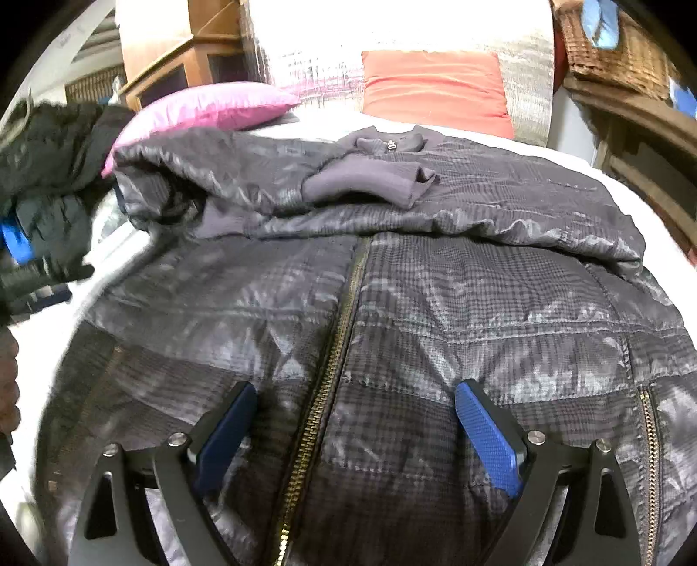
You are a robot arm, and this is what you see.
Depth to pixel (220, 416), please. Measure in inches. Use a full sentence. The depth at pixel (220, 416) is 3.0 inches.
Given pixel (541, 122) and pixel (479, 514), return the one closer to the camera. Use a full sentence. Of the two, pixel (541, 122) and pixel (479, 514), the one nearest the camera is pixel (479, 514).
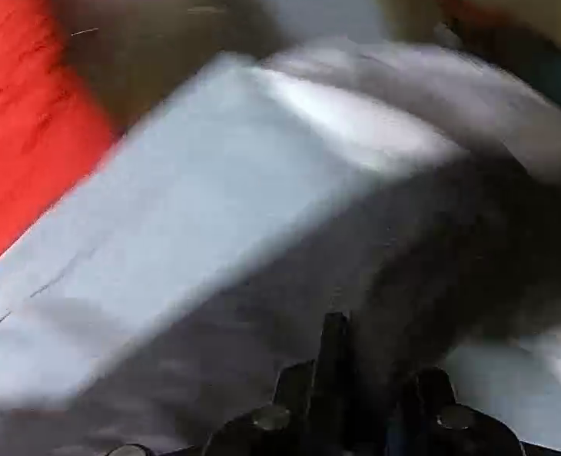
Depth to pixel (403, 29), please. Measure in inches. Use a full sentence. The depth at pixel (403, 29) is 27.2 inches.
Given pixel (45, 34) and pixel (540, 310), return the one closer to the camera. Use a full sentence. Of the two, pixel (45, 34) and pixel (540, 310), the one nearest the camera is pixel (540, 310).
